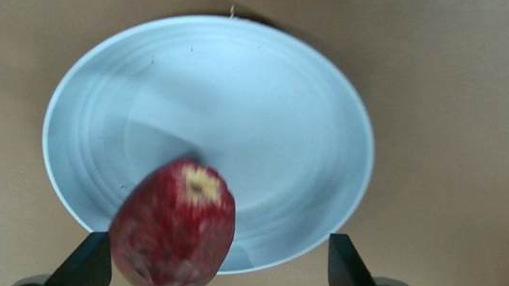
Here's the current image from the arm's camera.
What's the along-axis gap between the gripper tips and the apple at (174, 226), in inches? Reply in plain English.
For the fingertips to be even with the apple at (174, 226), the arm must advance 1.1 inches.

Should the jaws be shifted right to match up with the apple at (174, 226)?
no

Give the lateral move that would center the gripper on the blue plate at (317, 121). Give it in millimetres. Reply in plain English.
The lateral offset of the blue plate at (317, 121) from the gripper fingertips is 58 millimetres to the right.

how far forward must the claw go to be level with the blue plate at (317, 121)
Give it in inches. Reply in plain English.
Counting only the direction the gripper points, the blue plate at (317, 121) is ahead of the jaw tips by 3.1 inches.

